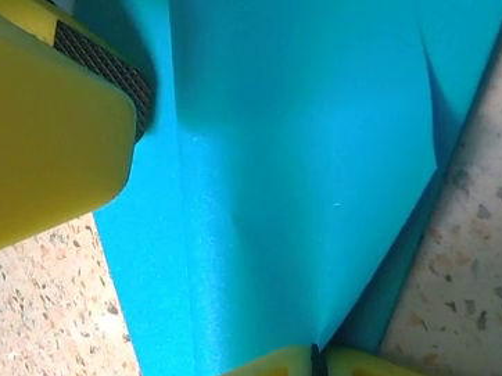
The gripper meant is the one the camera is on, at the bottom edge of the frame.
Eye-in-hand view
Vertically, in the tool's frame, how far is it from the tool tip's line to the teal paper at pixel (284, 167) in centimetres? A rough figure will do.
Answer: Up by 3 centimeters.
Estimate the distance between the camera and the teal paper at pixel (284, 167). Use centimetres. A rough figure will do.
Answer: 9 centimeters.
